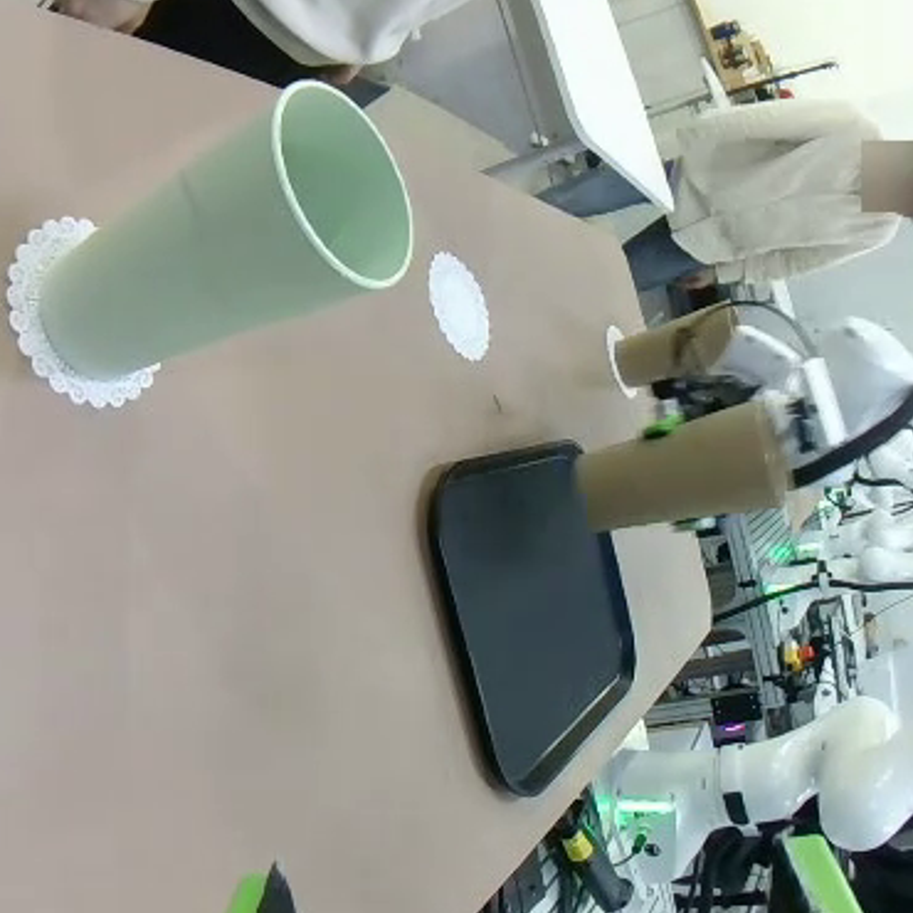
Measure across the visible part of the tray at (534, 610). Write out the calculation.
True size ≈ 26.5 cm
Opposite edges: (497, 455), (572, 754)
Size in the image = √((572 − 497)² + (754 − 455)²) = 308 px
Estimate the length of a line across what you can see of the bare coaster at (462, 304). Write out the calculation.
True size ≈ 9.8 cm
Opposite edges: (439, 253), (479, 359)
Size in the image = √((479 − 439)² + (359 − 253)²) = 113 px
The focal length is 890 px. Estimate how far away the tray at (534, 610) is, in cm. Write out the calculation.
Distance from the camera = focal length × true size ÷ size in the image = 890 × 26.5 ÷ 308 = 76.6 cm
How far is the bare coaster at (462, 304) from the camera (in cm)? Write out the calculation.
Distance from the camera = focal length × true size ÷ size in the image = 890 × 9.8 ÷ 113 = 77.2 cm
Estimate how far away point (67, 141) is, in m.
0.384
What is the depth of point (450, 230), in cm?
75.4
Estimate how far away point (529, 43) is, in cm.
130.9
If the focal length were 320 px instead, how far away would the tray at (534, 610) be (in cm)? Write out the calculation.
Distance from the camera = focal length × true size ÷ size in the image = 320 × 26.5 ÷ 308 = 27.5 cm
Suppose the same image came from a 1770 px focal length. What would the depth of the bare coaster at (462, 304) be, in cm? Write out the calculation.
Distance from the camera = focal length × true size ÷ size in the image = 1770 × 9.8 ÷ 113 = 153.5 cm
